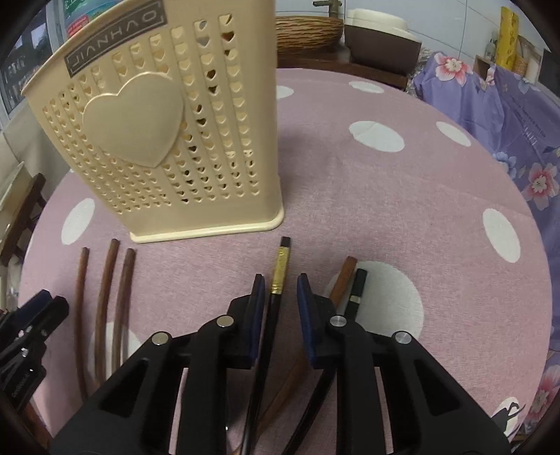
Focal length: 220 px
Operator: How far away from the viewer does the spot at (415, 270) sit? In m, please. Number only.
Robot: 0.128
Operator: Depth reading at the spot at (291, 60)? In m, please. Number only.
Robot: 0.491
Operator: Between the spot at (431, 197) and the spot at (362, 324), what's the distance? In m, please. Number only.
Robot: 0.138
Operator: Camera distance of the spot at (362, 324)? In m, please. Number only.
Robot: 0.112
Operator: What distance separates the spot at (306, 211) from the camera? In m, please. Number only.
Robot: 0.162
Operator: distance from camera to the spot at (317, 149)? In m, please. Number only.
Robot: 0.207
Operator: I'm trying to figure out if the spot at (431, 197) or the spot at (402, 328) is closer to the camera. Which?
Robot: spot at (402, 328)
